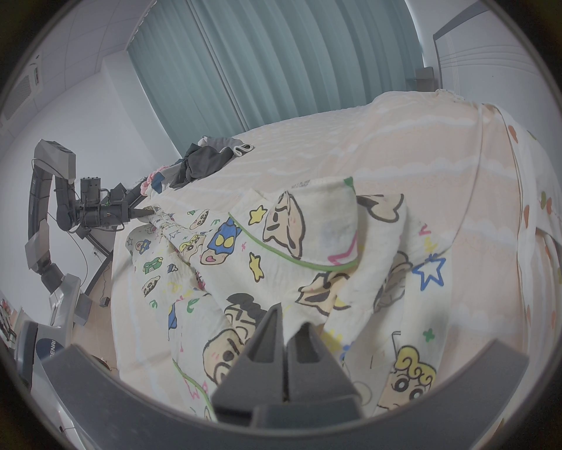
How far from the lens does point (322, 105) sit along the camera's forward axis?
107.6 centimetres

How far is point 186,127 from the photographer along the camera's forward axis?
1736 mm

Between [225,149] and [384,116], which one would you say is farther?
[225,149]

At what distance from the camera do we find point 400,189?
114mm

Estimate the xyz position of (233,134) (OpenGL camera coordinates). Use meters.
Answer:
(-0.561, 1.082, -1.613)

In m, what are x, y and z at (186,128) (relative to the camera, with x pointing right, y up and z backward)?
(-1.363, 1.402, -1.741)

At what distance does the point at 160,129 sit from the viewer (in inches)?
71.78

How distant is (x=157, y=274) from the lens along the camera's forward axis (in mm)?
197

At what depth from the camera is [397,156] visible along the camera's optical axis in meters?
0.13

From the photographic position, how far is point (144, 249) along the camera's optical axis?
281 millimetres

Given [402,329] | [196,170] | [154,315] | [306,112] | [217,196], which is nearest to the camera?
[402,329]

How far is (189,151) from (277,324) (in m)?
0.81

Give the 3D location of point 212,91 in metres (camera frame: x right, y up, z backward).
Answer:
(-0.761, 1.485, -1.252)

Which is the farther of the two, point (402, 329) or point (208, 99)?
point (208, 99)

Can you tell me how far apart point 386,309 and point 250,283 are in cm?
9.4

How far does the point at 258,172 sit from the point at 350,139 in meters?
0.23

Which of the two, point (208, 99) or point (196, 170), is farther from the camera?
point (208, 99)

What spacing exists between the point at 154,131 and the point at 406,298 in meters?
3.12

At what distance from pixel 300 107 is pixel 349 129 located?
1.13 m

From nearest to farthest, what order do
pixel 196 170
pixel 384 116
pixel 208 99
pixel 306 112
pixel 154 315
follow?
pixel 154 315, pixel 384 116, pixel 196 170, pixel 306 112, pixel 208 99

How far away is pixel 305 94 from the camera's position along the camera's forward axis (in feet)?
3.45

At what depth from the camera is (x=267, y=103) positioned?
1223 mm

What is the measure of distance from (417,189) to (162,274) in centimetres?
34.1
